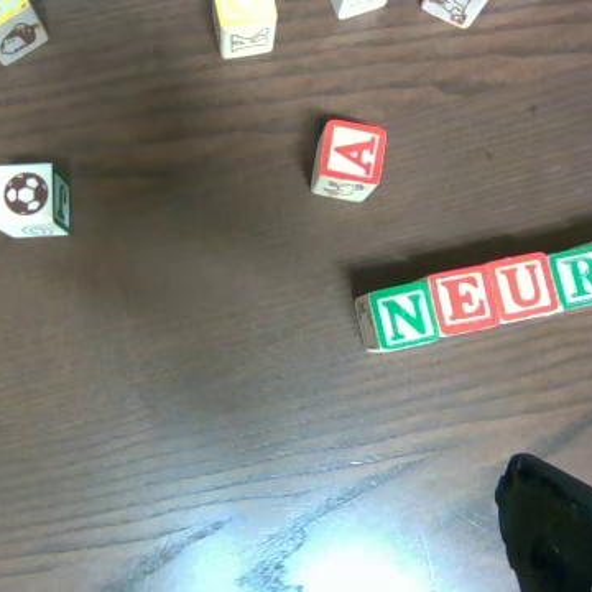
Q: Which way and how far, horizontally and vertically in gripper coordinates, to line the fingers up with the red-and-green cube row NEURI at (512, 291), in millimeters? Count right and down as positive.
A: 134, 38
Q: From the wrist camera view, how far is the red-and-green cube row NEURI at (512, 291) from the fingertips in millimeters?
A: 213
